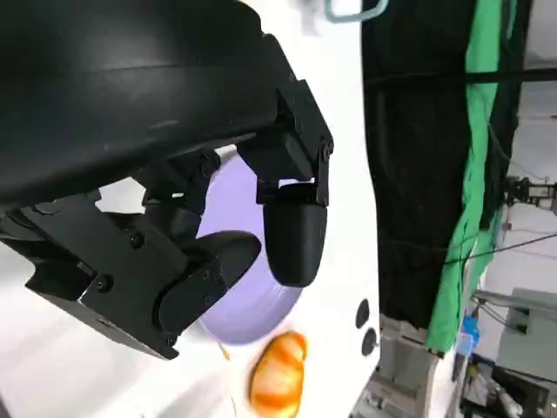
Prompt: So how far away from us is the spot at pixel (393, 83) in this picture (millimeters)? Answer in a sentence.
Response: The distance from the camera to the spot at pixel (393, 83) is 786 mm.

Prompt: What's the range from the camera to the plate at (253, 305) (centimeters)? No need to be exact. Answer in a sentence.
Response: The plate at (253, 305) lies at roughly 37 cm from the camera.

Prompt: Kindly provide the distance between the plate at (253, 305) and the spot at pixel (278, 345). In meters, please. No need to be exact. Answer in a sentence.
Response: The real-world distance between the plate at (253, 305) and the spot at pixel (278, 345) is approximately 0.07 m.

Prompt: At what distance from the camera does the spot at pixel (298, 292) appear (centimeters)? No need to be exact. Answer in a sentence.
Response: Seen from the camera, the spot at pixel (298, 292) lies at a depth of 40 cm.

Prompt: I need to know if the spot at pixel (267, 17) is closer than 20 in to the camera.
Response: Yes

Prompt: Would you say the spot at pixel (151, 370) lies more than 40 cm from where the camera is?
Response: No

